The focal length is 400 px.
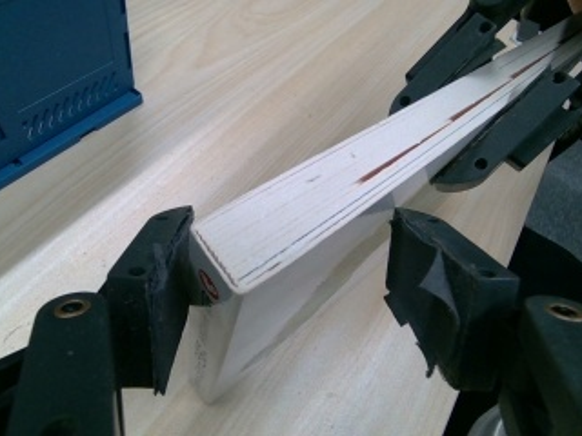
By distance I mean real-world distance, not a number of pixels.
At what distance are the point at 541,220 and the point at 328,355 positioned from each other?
46.67 inches

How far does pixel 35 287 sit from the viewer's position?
0.174 m

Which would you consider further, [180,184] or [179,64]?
[179,64]

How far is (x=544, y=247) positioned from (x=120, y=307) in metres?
0.364

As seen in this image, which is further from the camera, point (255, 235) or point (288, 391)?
point (288, 391)

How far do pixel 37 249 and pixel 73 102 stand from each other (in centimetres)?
8.4

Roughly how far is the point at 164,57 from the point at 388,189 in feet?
0.800

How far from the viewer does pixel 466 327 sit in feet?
0.237

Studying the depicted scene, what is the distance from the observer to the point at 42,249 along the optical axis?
18.4 centimetres

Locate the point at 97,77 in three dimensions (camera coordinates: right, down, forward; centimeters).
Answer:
(-10.9, -7.9, 21.2)

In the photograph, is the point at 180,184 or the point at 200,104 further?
the point at 200,104

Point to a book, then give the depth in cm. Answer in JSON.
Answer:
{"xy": [302, 213], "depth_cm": 8.1}

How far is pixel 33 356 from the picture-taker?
5.3cm

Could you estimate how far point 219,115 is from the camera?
0.258 metres

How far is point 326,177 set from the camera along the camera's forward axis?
86 mm

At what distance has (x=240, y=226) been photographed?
0.257 ft

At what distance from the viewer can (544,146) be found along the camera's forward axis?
114 mm

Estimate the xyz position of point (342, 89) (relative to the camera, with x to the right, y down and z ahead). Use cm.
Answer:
(3.8, -9.6, 29.9)
